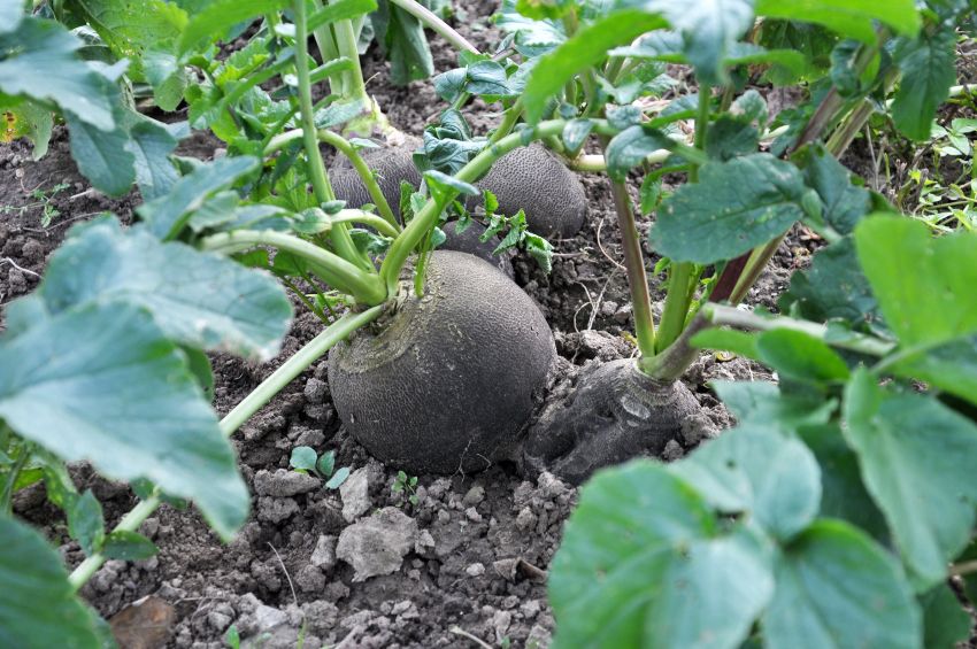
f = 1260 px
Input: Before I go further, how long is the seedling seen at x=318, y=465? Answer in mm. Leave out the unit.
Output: 28
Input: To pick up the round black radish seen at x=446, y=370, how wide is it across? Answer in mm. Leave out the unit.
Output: 101
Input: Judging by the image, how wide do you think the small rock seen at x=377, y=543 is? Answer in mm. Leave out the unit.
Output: 36
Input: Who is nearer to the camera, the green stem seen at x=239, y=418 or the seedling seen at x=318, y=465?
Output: green stem
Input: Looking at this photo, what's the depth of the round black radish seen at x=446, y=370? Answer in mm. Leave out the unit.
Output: 573
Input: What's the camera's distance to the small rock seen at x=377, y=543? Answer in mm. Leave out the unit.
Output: 560
